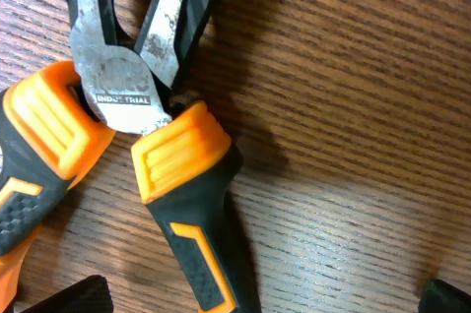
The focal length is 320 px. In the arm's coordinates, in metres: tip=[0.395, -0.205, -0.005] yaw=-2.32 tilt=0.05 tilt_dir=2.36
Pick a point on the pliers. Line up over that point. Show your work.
Pliers: at (97, 94)
Going straight down, the gripper lands at: (265, 293)
Offset right in the image ≈ -0.032 m
Offset up in the image ≈ 0.061 m
Image right, in the arm's axes = (cos(yaw), sin(yaw)) = (cos(-2.32), sin(-2.32)) = (-0.681, -0.732)
Image up, in the arm's axes = (-sin(yaw), cos(yaw)) = (0.732, -0.681)
Move = offset right * image right + offset up * image up = -0.032 * (-0.681, -0.732) + 0.061 * (0.732, -0.681) = (0.066, -0.018) m
New position = tip + move = (0.395, -0.205) + (0.066, -0.018) = (0.461, -0.223) m
Length of the move = sqrt(0.066^2 + (-0.018)^2) = 0.068 m
Already lined up (within 0.02 m)? 0.068 >= 0.02, so no
